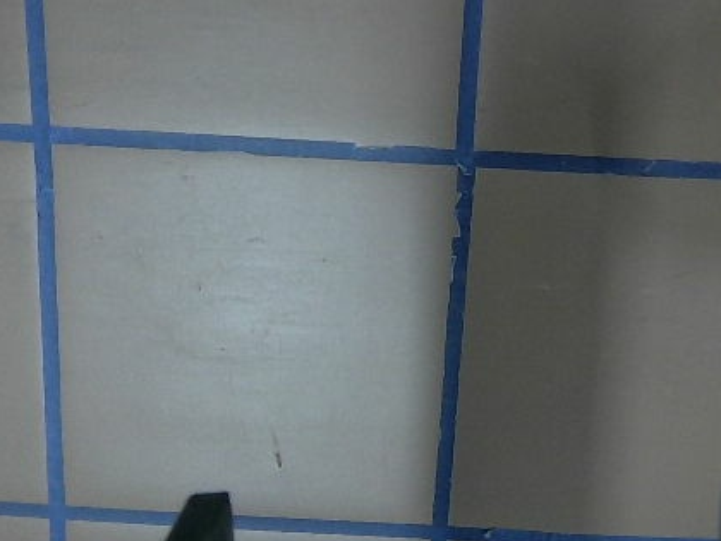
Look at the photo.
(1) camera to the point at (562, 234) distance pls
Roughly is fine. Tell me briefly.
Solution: From the lens, the point at (562, 234) is about 47 centimetres away.
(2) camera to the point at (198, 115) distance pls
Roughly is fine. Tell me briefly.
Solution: From the lens, the point at (198, 115) is about 46 centimetres away.
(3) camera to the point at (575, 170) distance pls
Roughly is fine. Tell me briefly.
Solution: From the lens, the point at (575, 170) is about 45 centimetres away.
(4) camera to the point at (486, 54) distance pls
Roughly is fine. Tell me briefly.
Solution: From the lens, the point at (486, 54) is about 44 centimetres away.
